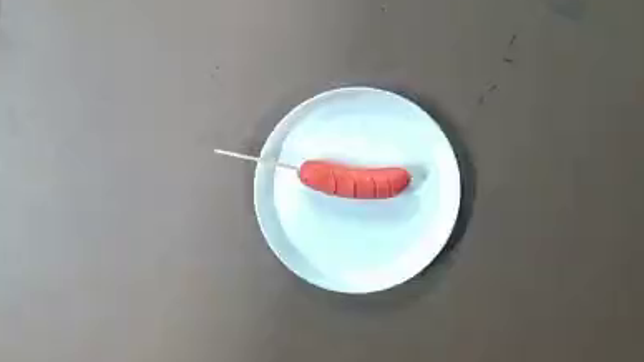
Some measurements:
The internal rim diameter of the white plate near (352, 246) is 0.172 m.
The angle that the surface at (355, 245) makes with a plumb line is 89°.
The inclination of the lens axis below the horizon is 85°.
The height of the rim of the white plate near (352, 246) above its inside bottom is 0.013 m.
